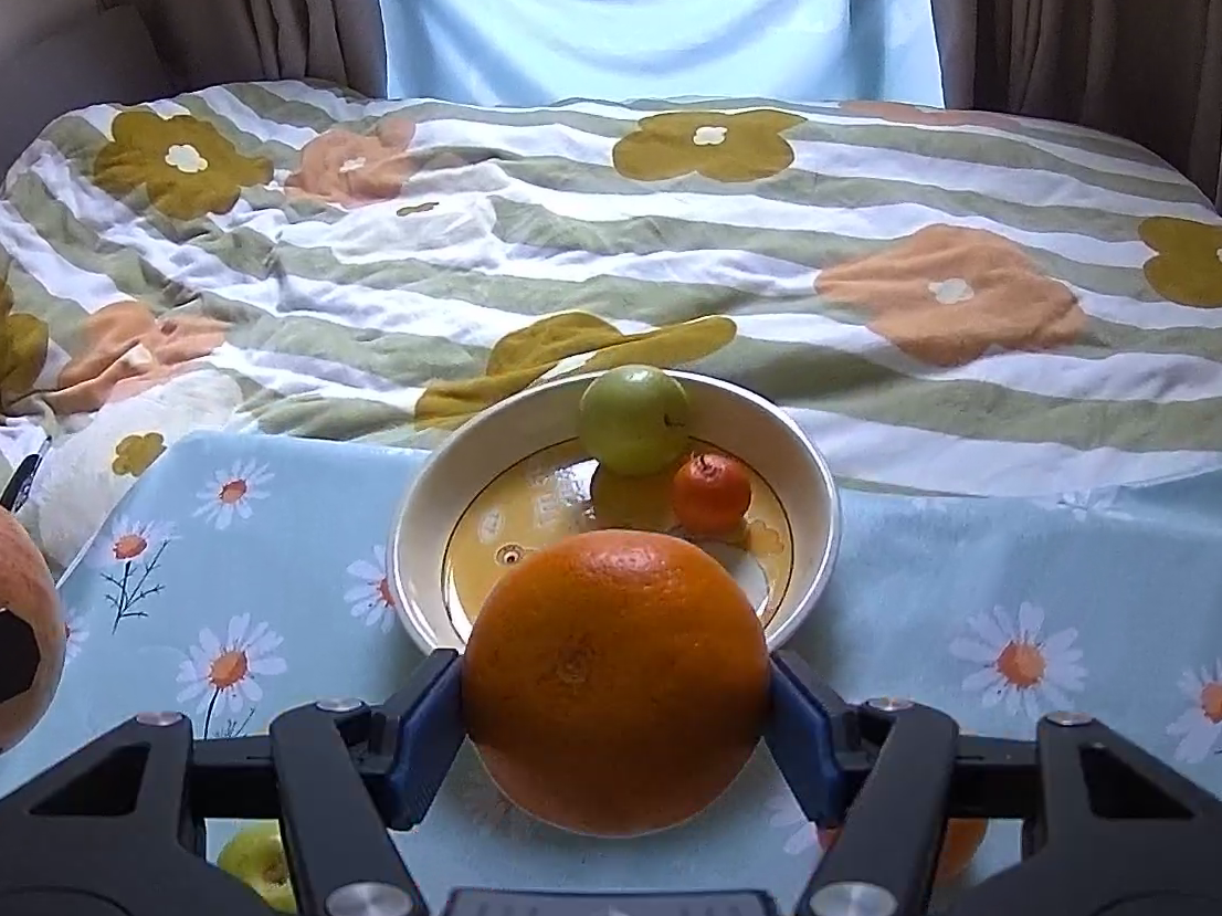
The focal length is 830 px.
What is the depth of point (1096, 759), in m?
0.08
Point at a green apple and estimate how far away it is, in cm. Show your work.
Pixel: (636, 407)
Edge pixels: (579, 420), (688, 420)
Size in pixels = 688 − 579 = 109 px
True size ≈ 5.3 cm
Distance from the camera = focal length × true size ÷ size in pixels = 830 × 5.3 ÷ 109 = 40.4 cm
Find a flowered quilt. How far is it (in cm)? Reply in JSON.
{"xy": [973, 302], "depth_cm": 79.3}
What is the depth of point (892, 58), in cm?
139.6
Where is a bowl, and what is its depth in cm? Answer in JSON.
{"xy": [514, 446], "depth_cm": 43.2}
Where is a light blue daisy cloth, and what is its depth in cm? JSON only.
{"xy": [1189, 611], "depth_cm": 31.5}
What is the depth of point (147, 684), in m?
0.37
